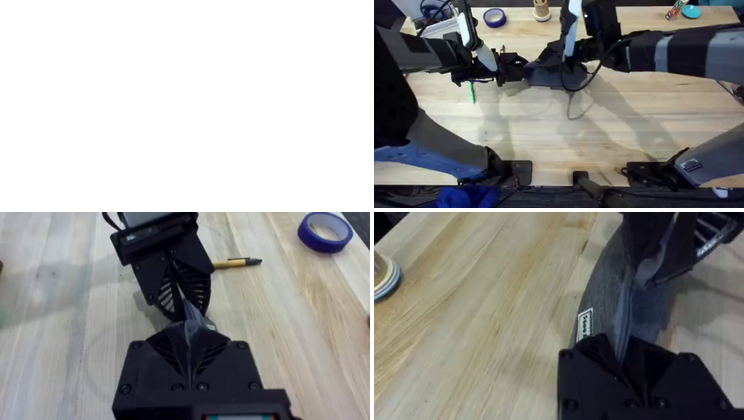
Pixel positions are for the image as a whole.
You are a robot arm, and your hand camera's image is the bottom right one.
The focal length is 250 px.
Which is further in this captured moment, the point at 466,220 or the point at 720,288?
the point at 466,220

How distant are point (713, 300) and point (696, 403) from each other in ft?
0.710

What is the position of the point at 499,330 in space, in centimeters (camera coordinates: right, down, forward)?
(-6.9, 1.6, 28.7)

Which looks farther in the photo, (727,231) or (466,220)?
(466,220)

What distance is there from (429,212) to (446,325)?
247 mm

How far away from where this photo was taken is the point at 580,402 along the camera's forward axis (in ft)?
0.418

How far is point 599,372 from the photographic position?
14.6 cm

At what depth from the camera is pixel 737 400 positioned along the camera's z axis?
0.764ft

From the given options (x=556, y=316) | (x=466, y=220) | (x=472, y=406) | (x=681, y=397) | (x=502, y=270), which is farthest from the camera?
(x=466, y=220)

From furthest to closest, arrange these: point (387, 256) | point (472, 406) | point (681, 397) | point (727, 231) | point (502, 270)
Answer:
point (387, 256) → point (502, 270) → point (472, 406) → point (727, 231) → point (681, 397)

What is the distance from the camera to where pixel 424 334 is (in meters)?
0.288

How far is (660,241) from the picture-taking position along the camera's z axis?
0.169 metres

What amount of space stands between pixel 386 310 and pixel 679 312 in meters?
0.360

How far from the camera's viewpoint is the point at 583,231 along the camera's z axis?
1.234ft

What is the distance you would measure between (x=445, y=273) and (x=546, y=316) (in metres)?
0.161

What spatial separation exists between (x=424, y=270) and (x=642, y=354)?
31.8 cm

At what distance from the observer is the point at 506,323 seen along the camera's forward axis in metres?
0.291

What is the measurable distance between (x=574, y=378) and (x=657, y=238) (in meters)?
0.108

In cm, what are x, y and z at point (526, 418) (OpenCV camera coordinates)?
(-3.1, 9.7, 23.2)

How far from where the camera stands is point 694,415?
0.348 ft

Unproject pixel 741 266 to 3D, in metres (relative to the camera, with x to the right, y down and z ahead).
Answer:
(0.233, -0.063, 0.323)

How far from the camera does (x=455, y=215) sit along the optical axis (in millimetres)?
416

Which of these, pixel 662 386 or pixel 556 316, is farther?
pixel 556 316
